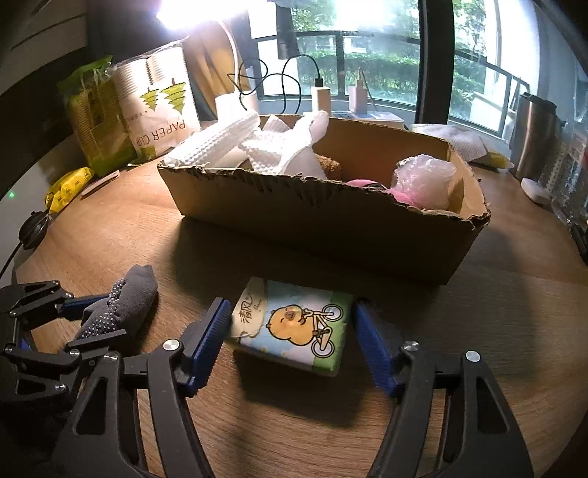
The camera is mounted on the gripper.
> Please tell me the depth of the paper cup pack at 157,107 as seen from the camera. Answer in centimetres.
~30.4 centimetres
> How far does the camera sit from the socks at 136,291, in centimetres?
~13.4 centimetres
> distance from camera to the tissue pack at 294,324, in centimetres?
~10.9 centimetres
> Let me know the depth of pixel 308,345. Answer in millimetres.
~101 millimetres
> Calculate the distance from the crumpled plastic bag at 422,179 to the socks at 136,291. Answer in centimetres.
~22.9 centimetres
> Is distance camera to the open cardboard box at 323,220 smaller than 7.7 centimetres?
no
